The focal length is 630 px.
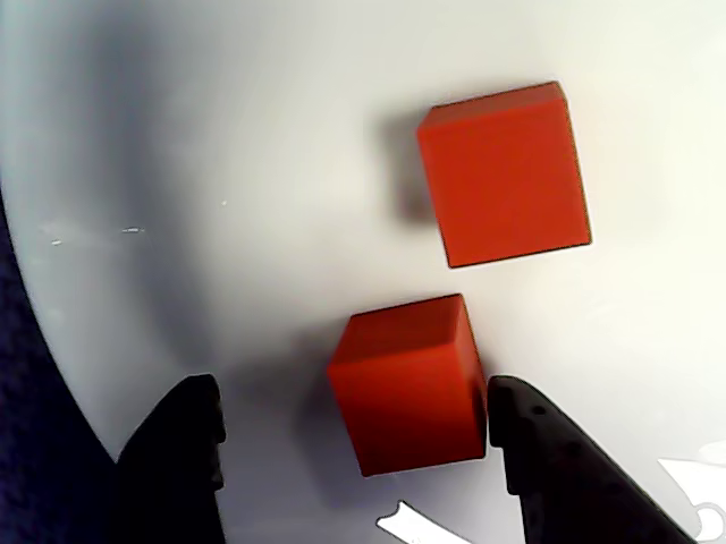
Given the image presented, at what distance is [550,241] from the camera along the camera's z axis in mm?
87

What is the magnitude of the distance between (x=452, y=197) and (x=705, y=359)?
64 mm

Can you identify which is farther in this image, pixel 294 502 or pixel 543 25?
pixel 294 502

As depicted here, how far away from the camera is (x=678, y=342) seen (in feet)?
0.360

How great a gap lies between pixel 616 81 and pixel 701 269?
0.038 meters

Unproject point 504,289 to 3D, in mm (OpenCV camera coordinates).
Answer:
(17, 4, 112)

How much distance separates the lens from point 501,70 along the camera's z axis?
9.9 cm

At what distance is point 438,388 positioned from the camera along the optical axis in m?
0.098

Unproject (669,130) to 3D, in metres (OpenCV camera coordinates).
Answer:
(0.046, -0.024, 0.098)

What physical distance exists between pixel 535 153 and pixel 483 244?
0.015m

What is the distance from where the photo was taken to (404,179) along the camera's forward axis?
0.108m

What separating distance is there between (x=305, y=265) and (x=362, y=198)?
0.055 feet

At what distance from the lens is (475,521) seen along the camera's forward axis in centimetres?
12.8

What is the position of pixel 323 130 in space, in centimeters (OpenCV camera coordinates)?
(-1.5, -2.4, 10.7)

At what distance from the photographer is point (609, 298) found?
4.30 inches

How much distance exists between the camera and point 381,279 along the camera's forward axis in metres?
0.114

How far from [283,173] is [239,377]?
4.5 cm

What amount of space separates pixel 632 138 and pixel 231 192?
0.073m

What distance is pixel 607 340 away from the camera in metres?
0.112
